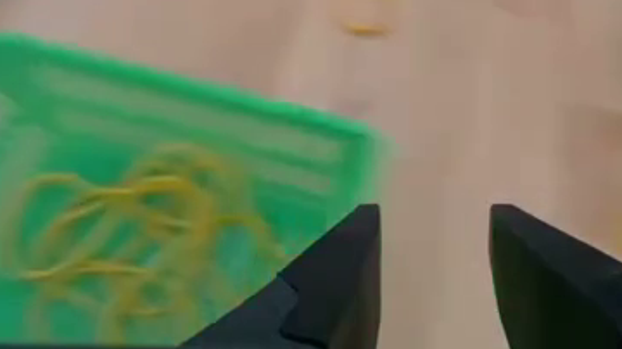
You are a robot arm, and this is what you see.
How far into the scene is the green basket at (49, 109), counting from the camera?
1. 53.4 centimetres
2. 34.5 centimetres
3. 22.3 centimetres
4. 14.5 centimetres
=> 3. 22.3 centimetres
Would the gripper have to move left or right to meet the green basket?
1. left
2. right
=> 1. left
